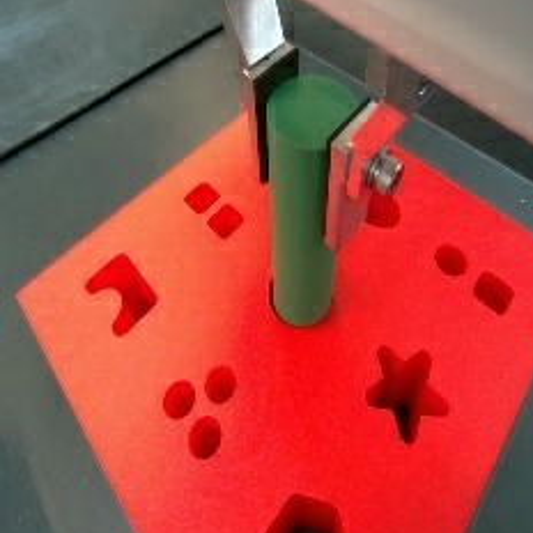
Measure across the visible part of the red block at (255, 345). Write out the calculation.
Physical size ≈ 24.4 cm
Edges: (59, 260), (499, 452)
Size in the image = sqrt((499 - 59)^2 + (452 - 260)^2) = 480 px
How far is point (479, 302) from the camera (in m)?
0.190
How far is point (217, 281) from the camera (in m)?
0.202
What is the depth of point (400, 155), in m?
0.249
